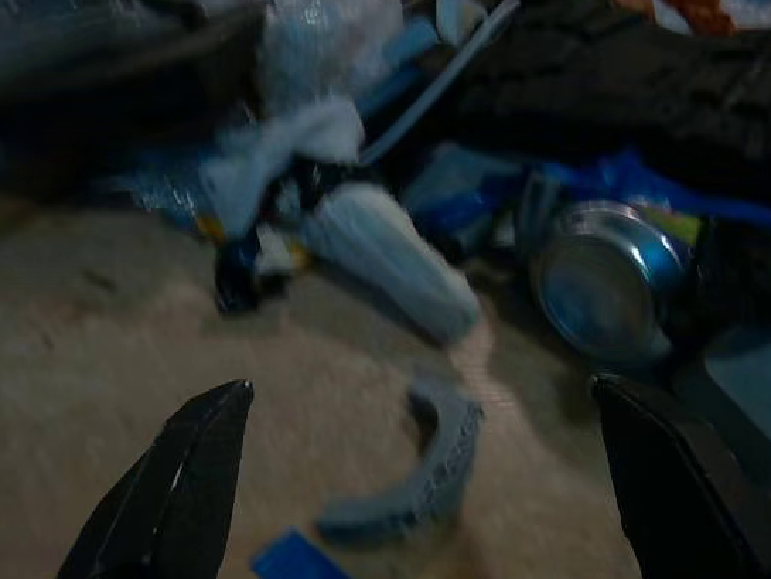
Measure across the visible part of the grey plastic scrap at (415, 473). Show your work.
Actual size ≈ 5.6 cm
Endpoints: (367, 542), (469, 399)
Apparent size = sqrt((469 - 367)^2 + (542 - 399)^2) = 176 px
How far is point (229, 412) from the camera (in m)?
0.10
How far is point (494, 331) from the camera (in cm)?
22.9
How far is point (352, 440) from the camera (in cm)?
19.2
